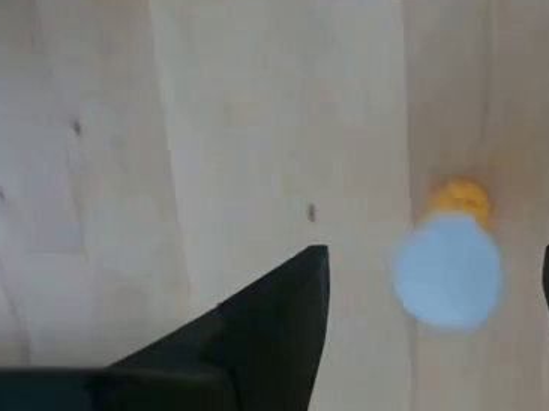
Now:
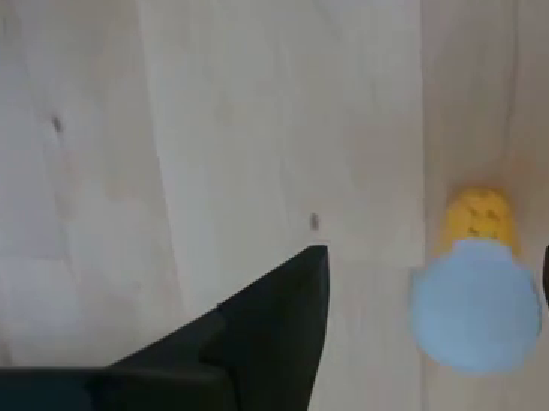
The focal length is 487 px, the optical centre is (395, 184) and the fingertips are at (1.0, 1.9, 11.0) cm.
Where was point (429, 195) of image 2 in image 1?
[414, 188]
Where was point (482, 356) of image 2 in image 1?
[457, 315]
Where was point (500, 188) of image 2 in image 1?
[477, 179]
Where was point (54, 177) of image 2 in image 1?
[73, 178]
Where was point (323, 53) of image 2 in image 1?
[318, 62]
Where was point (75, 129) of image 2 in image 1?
[92, 133]
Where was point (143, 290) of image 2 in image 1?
[154, 280]
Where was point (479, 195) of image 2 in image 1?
[459, 186]
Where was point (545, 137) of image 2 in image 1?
[516, 133]
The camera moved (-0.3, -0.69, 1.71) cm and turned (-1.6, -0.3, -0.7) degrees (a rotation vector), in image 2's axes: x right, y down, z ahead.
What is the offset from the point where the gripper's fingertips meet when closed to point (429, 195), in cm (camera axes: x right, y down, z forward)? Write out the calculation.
Match in image 1: (414, 188)
Lens distortion: small
Without the rotation = (414, 188) rotated by (1.6, 0.3, 0.7) degrees = (417, 175)
Shift in y = 175 - 195 = -20 px
Pixels from centre = 175 - 184 = -9 px
Depth = (focal length * move down - pixels from centre * move ahead) / shift = (487 * (-0.69) - (-9) * 1.71) / (-20) = (-336.03 - (-15.39)) / (-20) = -320.64 / (-20) = 16.0 cm
Right of the camera = (x - centre x) * depth / focal length = (429 - 395) * 16.0 / 487 = 1.1 cm
Down from the camera = (y - centre y) * depth / focal length = (195 - 184) * 16.0 / 487 = 0.4 cm
Offset = (right, down, depth) - fingertips = (1.1, 0.4, 16.0) - (1.0, 1.9, 11.0) = (0.1, -1.5, 5.0) cm
Between the fingers? no
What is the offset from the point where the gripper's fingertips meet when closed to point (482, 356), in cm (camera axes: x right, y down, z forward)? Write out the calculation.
Match in image 1: (457, 315)
Lens distortion: small
Without the rotation = (457, 315) rotated by (1.6, 0.3, 0.7) degrees = (458, 301)
Shift in y = 301 - 356 = -55 px
Pixels from centre = 301 - 184 = 117 px
Depth = (focal length * move down - pixels from centre * move ahead) / shift = (487 * (-0.69) - 117 * 1.71) / (-55) = (-336.03 - 200.07) / (-55) = -536.1 / (-55) = 9.7 cm
Right of the camera = (x - centre x) * depth / focal length = (482 - 395) * 9.7 / 487 = 1.7 cm
Down from the camera = (y - centre y) * depth / focal length = (356 - 184) * 9.7 / 487 = 3.4 cm
Offset = (right, down, depth) - fingertips = (1.7, 3.4, 9.7) - (1.0, 1.9, 11.0) = (0.7, 1.5, -1.3) cm
Between the fingers? maybe
